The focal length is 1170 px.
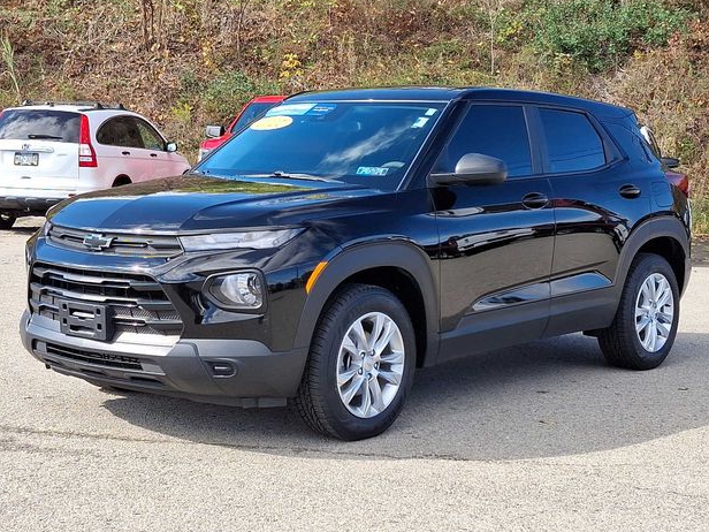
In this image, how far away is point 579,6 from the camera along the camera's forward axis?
25.1 metres

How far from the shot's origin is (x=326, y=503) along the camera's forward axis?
191 inches

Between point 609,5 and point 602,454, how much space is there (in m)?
20.8

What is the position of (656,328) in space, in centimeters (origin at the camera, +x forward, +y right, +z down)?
(793, 204, 42)

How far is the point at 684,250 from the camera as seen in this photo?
27.0 feet

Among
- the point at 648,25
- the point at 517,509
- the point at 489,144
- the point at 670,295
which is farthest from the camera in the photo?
the point at 648,25

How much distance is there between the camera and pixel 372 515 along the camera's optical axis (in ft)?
15.5

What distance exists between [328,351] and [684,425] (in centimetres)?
210

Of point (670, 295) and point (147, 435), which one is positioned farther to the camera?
point (670, 295)

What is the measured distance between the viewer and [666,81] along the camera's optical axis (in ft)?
72.7

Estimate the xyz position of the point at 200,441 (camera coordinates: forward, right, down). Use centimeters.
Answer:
(578, -76, 86)

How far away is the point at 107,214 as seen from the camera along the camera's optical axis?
225 inches

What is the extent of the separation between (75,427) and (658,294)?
406cm

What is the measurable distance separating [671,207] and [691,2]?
18405 millimetres

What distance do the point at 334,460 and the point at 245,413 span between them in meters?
1.00

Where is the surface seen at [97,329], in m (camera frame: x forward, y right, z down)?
(5.54, -1.21, 0.30)

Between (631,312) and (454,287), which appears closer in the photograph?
(454,287)

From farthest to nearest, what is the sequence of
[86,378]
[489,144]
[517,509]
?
[489,144] > [86,378] > [517,509]

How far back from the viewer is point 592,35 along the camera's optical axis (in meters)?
24.0

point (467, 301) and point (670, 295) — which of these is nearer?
point (467, 301)

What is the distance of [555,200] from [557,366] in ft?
4.84

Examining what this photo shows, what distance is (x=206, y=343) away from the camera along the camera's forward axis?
536cm

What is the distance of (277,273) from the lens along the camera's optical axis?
17.6 feet
